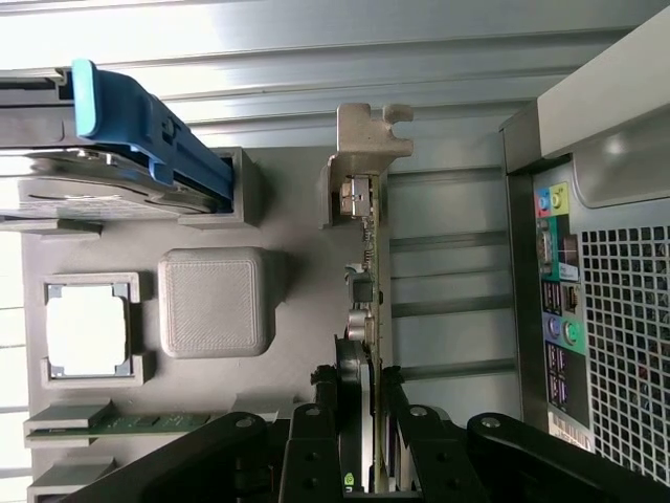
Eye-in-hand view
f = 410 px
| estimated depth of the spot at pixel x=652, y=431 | 16 cm. |
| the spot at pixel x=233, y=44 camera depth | 25 cm. |
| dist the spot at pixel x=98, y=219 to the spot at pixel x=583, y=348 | 27 cm. |
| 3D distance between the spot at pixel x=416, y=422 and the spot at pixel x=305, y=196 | 17 cm. |
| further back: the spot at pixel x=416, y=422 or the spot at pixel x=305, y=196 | The spot at pixel x=305, y=196. |
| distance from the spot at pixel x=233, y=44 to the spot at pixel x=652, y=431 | 29 cm. |
